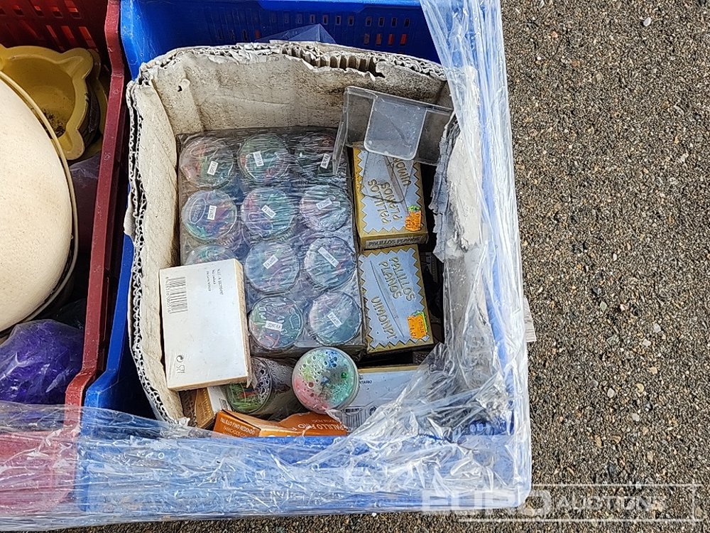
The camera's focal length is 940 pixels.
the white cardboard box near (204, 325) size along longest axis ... 10.0 cm
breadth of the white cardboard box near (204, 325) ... 6.8 cm
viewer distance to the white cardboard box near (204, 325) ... 76.8 cm
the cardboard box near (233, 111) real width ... 29.1 cm
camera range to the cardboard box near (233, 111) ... 85.0 cm
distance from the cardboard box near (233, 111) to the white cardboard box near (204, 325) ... 20.5 cm
